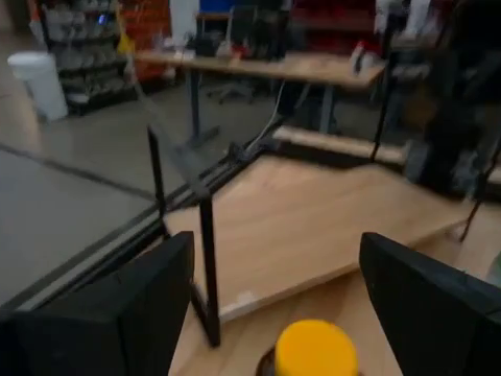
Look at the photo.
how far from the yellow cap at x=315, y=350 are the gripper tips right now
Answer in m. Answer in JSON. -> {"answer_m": 0.032}
